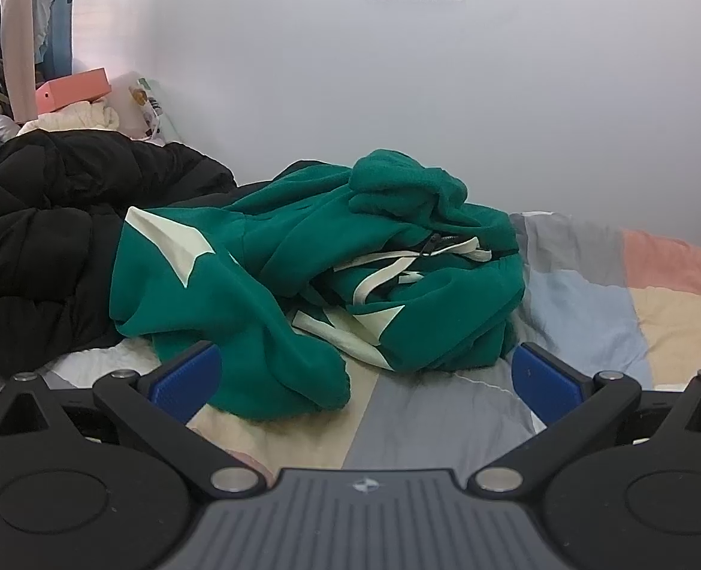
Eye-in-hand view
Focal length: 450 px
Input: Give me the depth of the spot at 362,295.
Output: around 45.0 centimeters
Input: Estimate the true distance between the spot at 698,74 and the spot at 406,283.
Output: around 176.4 centimeters
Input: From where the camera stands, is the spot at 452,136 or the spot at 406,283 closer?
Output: the spot at 406,283
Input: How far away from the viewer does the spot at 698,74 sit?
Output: around 125.3 centimeters
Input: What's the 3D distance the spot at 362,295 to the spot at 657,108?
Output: around 165.7 centimeters
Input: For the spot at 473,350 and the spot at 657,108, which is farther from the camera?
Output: the spot at 657,108
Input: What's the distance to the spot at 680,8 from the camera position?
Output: around 115.6 centimeters
